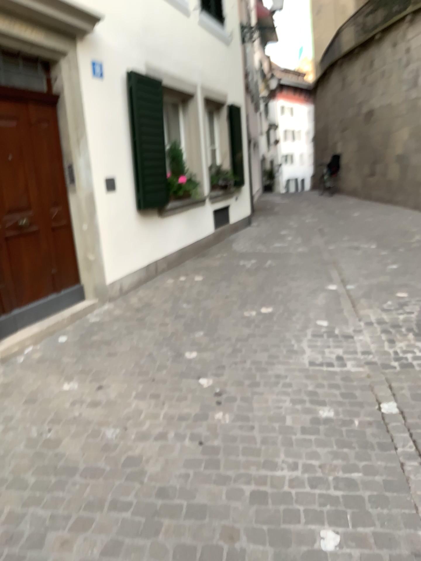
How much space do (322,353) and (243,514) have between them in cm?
178

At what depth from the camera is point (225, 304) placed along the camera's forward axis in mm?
4789

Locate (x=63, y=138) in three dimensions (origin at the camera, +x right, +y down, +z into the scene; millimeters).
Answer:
(-1382, -1318, 4418)

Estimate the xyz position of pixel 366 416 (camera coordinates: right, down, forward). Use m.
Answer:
(0.88, 0.78, 2.69)

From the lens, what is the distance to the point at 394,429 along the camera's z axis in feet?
8.38

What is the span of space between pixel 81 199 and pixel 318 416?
3092 mm

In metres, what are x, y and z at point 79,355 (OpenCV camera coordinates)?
(-1.03, 0.60, 3.69)

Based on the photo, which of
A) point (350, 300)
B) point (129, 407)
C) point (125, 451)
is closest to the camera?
point (125, 451)

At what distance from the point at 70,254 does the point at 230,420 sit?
8.70ft

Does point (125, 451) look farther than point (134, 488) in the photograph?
Yes

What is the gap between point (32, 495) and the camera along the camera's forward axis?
7.08 ft

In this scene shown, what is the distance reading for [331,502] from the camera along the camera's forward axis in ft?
6.72

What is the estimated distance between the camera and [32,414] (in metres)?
2.85

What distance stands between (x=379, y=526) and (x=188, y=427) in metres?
1.11

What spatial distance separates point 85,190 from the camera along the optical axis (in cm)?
461

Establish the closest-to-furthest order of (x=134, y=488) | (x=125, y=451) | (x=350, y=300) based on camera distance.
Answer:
1. (x=134, y=488)
2. (x=125, y=451)
3. (x=350, y=300)

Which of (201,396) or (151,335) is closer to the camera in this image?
(201,396)

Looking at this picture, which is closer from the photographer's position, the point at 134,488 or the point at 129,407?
the point at 134,488

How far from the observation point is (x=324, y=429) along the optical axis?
2.58m

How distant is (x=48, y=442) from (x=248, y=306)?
256 cm

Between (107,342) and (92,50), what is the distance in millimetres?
2882

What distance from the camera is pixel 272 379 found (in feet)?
10.5

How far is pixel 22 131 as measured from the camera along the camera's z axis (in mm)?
3984
